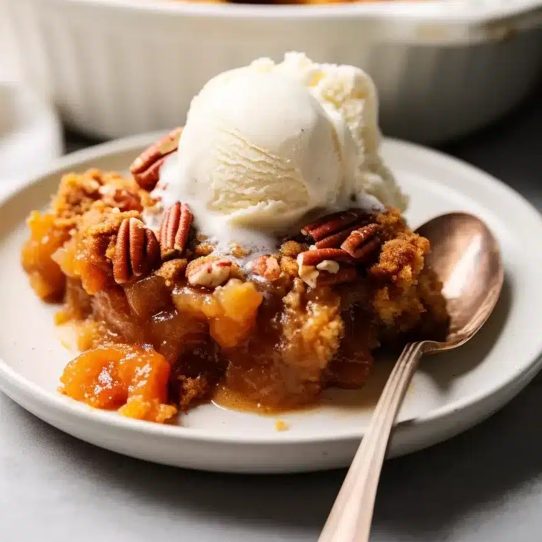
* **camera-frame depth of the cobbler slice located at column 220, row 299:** 41.3cm
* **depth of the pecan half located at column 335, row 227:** 43.1cm
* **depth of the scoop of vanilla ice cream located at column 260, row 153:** 43.3cm
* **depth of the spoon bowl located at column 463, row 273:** 46.3cm
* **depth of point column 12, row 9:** 57.1cm
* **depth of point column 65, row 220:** 45.6cm
